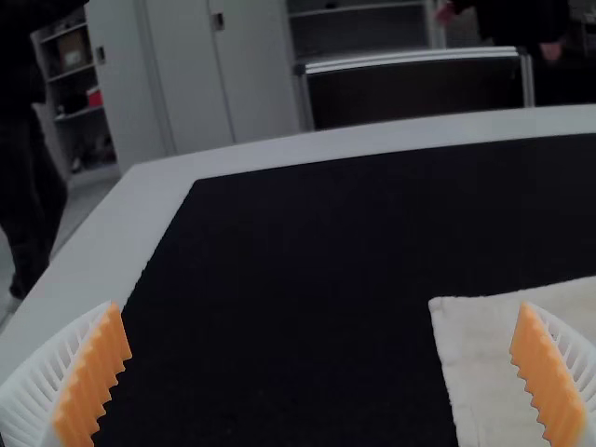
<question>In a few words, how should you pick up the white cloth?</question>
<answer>Pinch an edge gently and lift slowly.</answer>
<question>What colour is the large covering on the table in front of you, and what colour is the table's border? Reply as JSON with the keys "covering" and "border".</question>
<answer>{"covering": "black", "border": "white"}</answer>
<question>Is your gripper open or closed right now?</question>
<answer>Your gripper is open, with its two fingers wide apart.</answer>
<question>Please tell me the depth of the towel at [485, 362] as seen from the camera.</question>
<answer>Around 37.9cm.</answer>
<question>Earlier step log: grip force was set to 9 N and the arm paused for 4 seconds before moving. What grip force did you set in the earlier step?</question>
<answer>The grip force was set to 9 N.</answer>
